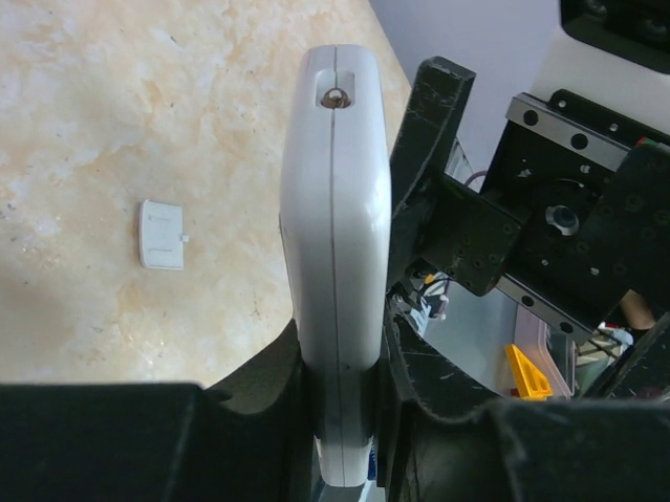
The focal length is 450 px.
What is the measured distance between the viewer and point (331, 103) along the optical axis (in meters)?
0.08

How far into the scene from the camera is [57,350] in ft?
0.90

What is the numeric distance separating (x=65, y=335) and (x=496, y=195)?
10.23 inches

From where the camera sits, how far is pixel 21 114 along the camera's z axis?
0.922 ft

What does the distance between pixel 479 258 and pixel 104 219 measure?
9.64 inches

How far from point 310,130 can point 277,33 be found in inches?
18.36

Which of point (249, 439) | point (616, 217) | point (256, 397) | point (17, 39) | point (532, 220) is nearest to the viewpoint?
point (249, 439)

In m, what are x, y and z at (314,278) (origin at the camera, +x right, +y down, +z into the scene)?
(-0.003, 0.004, 0.073)

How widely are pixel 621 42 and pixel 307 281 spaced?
138 millimetres

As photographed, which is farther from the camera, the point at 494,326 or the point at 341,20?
the point at 494,326

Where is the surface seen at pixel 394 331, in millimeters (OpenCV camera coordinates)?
(16, 22, 121)

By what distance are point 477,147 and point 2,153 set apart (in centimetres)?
71.6

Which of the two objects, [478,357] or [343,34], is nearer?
[343,34]

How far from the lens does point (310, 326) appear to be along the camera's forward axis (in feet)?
0.27

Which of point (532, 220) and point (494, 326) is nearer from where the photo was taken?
point (532, 220)

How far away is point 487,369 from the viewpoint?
73.9cm

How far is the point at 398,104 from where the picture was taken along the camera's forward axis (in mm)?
671

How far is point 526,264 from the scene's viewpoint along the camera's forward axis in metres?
0.21

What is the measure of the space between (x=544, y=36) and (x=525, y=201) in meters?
0.58

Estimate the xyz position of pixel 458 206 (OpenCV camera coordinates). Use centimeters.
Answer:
(5.7, -2.0, 20.5)

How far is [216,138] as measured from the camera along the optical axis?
15.55 inches

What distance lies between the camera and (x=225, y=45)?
422 millimetres

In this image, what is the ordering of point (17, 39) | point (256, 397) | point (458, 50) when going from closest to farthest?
1. point (256, 397)
2. point (17, 39)
3. point (458, 50)
